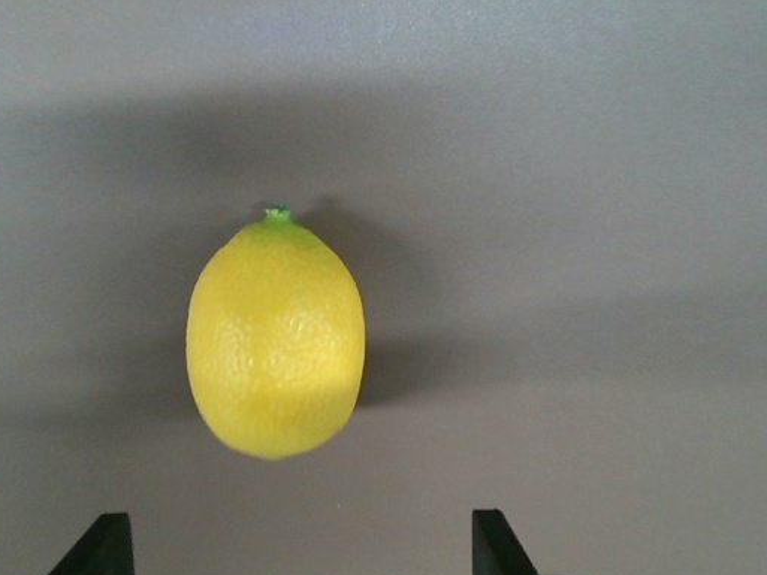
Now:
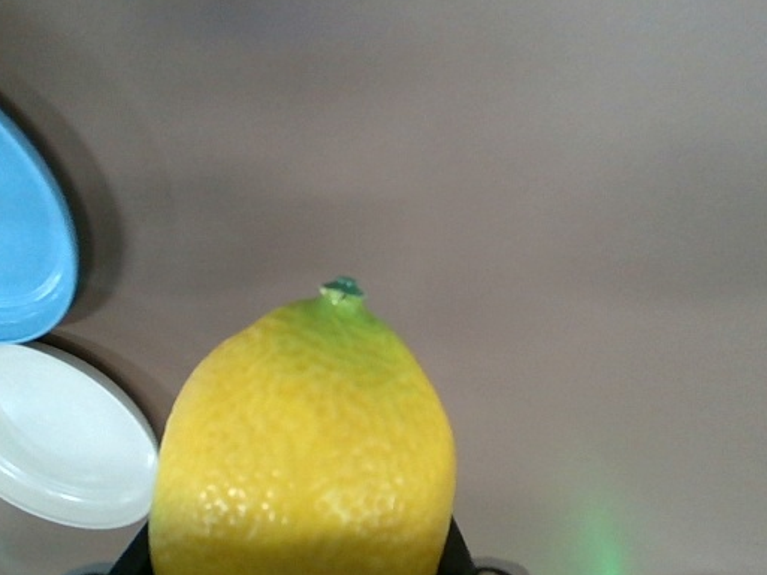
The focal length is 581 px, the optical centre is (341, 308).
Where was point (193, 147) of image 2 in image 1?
out of view
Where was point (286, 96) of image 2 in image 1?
out of view
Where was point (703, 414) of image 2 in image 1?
out of view
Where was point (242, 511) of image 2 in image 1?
moved
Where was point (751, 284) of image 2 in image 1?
[186, 561]
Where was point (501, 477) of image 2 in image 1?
out of view
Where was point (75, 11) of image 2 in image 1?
out of view
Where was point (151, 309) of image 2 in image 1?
out of view
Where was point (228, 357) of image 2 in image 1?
moved
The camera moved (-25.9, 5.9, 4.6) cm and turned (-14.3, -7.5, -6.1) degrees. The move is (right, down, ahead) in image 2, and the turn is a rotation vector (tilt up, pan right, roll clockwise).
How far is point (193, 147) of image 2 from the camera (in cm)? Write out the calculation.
Match in image 1: out of view, so can't triangulate
Estimated depth ≈ 31.3 cm
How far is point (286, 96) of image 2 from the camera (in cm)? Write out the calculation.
Match in image 1: out of view, so can't triangulate
Estimated depth ≈ 28.5 cm
